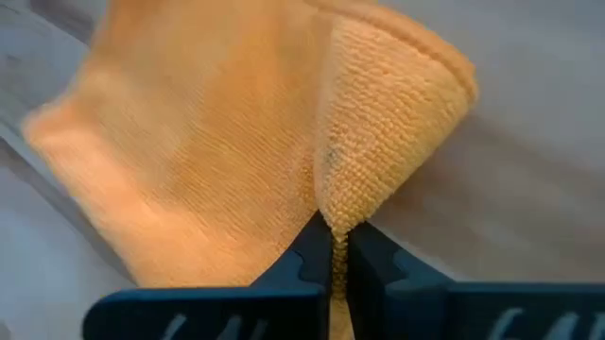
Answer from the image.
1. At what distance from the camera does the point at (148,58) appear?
16.1 cm
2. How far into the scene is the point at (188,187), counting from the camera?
14.4 cm
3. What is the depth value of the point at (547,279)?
10.3 cm
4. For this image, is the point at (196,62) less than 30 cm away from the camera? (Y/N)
Y
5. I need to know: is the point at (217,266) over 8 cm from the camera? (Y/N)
Y
